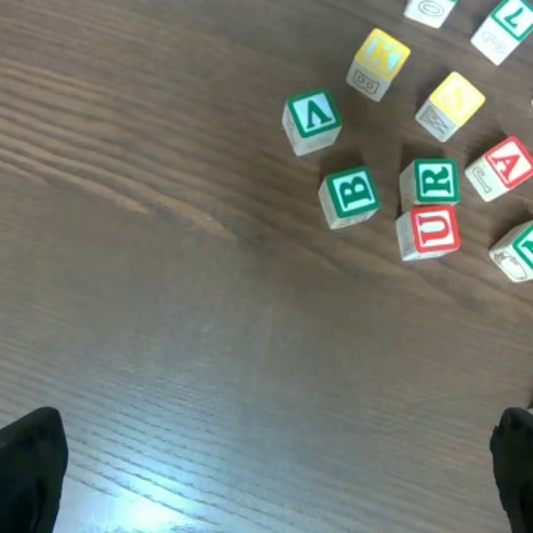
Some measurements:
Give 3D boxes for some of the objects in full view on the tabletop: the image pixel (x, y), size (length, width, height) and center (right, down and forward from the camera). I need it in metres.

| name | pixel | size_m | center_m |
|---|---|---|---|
| wooden alphabet block | [350, 197] | [0.034, 0.033, 0.031] | [0.054, -0.043, 0.325] |
| wooden alphabet block | [422, 231] | [0.036, 0.031, 0.031] | [0.106, -0.020, 0.324] |
| wooden alphabet block | [428, 181] | [0.033, 0.030, 0.031] | [0.110, -0.053, 0.330] |
| wooden alphabet block | [311, 122] | [0.034, 0.033, 0.030] | [0.030, -0.097, 0.332] |
| wooden alphabet block | [449, 107] | [0.032, 0.029, 0.031] | [0.129, -0.111, 0.339] |
| wooden alphabet block | [381, 57] | [0.032, 0.030, 0.031] | [0.078, -0.141, 0.341] |

